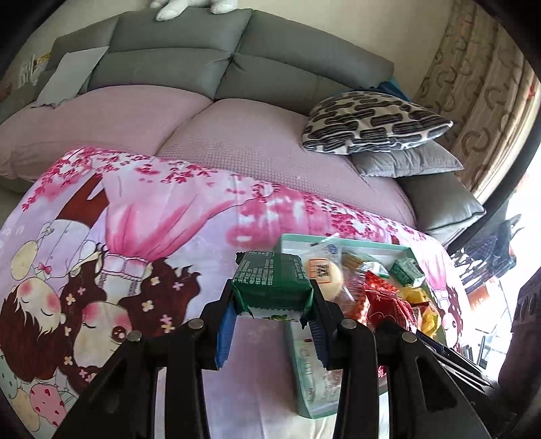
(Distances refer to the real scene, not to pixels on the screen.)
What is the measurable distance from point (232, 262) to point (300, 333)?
11.7 cm

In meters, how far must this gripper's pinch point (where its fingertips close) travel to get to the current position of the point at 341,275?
0.122

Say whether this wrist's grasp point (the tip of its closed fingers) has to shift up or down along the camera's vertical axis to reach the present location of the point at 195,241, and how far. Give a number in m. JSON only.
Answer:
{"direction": "up", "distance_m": 0.023}

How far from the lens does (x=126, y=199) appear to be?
0.246m

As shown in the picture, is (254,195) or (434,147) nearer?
(254,195)

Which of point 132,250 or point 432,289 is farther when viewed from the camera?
point 432,289

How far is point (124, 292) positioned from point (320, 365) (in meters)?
0.223

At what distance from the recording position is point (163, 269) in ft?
0.700

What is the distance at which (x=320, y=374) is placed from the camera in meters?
0.172

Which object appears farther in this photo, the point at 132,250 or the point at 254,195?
the point at 254,195

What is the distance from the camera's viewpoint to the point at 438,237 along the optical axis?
50.5cm

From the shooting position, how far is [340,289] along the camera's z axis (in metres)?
0.221

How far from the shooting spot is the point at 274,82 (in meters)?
0.684

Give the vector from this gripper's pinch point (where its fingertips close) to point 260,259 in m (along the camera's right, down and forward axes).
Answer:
(-0.006, -0.017, 0.003)

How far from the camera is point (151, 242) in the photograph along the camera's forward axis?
0.753 feet

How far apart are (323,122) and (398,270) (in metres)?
0.403

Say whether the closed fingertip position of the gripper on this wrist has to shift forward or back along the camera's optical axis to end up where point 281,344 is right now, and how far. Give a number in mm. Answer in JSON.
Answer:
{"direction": "forward", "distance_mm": 72}

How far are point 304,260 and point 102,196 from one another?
298 mm

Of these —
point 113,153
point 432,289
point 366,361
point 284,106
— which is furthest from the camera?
point 284,106

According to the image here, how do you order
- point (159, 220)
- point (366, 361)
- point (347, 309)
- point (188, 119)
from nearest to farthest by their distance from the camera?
point (366, 361)
point (347, 309)
point (159, 220)
point (188, 119)

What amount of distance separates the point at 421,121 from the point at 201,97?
77.7cm

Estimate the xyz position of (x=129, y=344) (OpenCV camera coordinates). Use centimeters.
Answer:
(-5.5, 4.4, 5.9)

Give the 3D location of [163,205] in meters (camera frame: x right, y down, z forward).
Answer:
(-0.151, -0.039, 0.268)

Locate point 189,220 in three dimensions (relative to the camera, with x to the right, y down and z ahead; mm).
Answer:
(-109, -16, 268)

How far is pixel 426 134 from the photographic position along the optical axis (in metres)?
0.357

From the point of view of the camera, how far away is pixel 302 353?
0.607ft

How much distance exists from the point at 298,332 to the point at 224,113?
60.8 cm
